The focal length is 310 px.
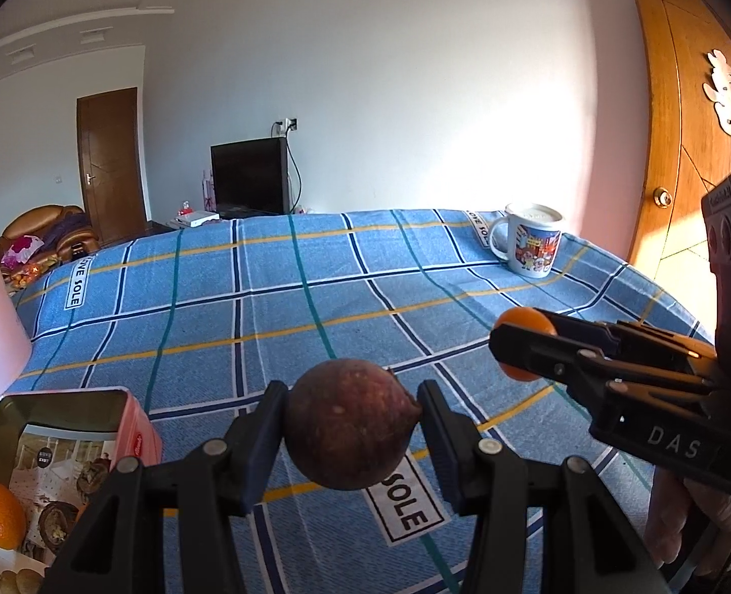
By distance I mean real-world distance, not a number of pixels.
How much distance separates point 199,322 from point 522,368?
0.287 meters

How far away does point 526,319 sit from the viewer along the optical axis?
0.139 metres

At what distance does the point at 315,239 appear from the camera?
0.398 meters

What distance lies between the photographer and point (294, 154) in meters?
1.594

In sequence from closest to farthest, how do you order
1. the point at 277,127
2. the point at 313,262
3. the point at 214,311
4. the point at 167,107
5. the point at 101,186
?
1. the point at 214,311
2. the point at 313,262
3. the point at 277,127
4. the point at 167,107
5. the point at 101,186

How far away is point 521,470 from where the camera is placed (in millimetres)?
64

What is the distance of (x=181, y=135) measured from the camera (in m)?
2.296

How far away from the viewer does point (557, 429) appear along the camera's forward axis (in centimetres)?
17.8

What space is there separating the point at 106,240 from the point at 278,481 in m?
4.474

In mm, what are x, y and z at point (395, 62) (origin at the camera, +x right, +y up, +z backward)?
(142, 1026, -1064)

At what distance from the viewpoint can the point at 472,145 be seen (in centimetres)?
105.6

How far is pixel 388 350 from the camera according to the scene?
0.261 m

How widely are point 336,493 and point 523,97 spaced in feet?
4.088

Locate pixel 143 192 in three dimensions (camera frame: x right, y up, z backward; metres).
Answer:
(-3.004, 1.473, -3.263)

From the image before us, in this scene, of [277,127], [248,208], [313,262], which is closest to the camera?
[313,262]

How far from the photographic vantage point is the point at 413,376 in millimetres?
233

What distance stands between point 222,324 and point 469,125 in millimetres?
1160

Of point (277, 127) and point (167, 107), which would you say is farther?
point (167, 107)

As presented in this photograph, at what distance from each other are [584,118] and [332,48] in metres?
1.193

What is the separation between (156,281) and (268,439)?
32.1 cm

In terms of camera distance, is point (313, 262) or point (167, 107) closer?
point (313, 262)

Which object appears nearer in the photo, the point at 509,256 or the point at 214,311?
the point at 214,311

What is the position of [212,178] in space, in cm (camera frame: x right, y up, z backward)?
(-104.6, 83.0, -184.5)
